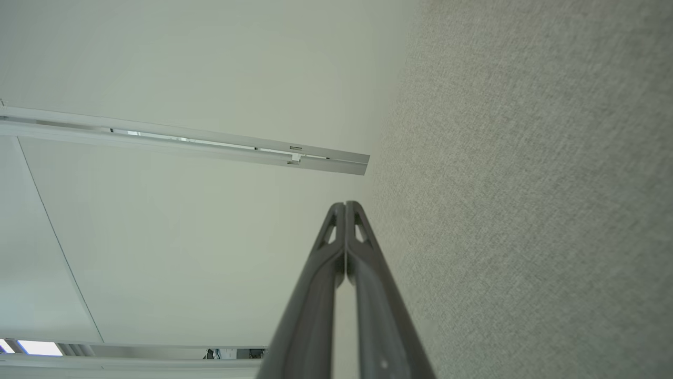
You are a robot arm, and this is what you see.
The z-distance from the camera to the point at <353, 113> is 74.4cm.
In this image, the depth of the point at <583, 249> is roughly 11.4cm.
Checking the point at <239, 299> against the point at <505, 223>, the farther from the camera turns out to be the point at <239, 299>.
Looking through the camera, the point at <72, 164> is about 70.4cm away.
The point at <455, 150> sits 20.7cm from the camera.
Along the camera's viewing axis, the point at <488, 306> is 15.9cm out.
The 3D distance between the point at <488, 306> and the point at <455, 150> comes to 11.4cm.
